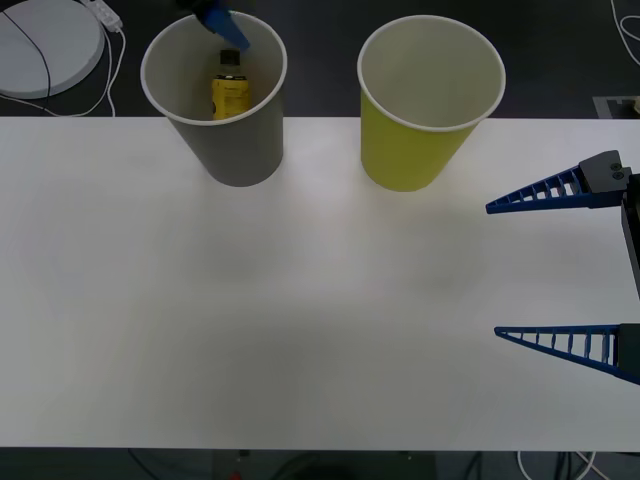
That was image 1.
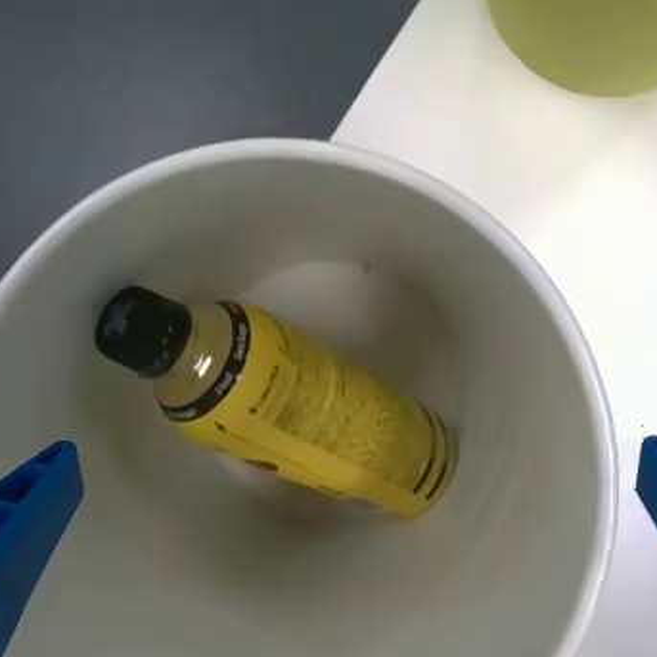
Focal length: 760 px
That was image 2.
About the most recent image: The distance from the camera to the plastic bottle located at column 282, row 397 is 31.2 cm.
